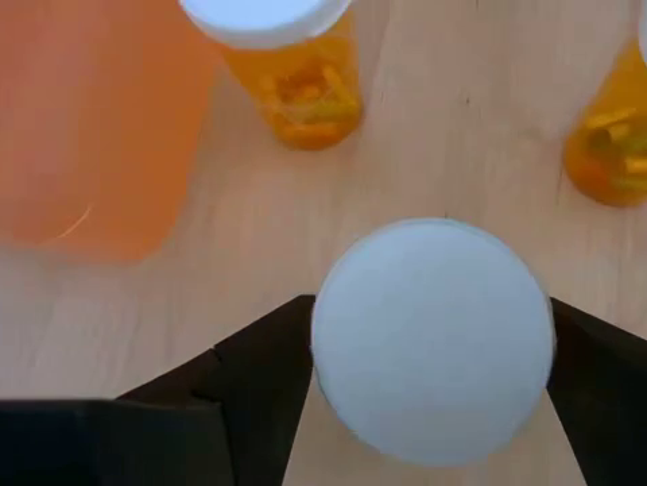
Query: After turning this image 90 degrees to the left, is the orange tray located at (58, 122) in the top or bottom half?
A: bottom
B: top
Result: A
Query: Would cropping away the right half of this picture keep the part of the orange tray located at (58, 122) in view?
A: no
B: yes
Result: B
